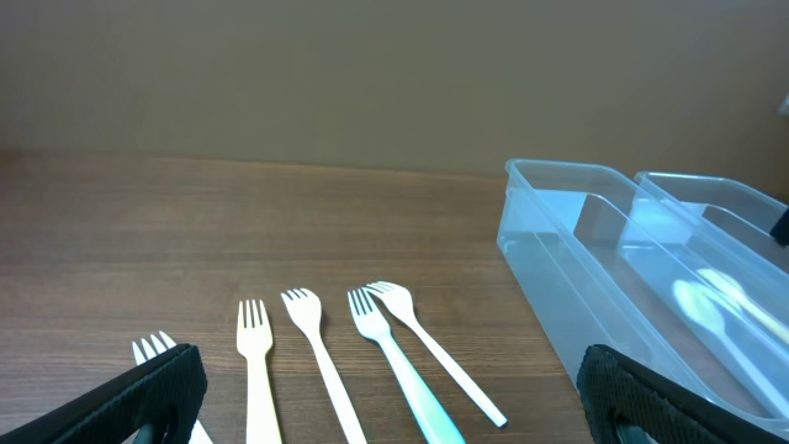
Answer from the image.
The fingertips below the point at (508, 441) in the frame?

no

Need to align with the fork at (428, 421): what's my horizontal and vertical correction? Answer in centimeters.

right 2.2 / down 16.0

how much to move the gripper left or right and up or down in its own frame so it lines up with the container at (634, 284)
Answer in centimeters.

right 26.1 / down 17.8

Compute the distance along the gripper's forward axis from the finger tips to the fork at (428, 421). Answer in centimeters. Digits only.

10.8

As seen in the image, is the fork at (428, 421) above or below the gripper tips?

below

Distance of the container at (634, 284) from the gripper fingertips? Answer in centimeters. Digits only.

42.9

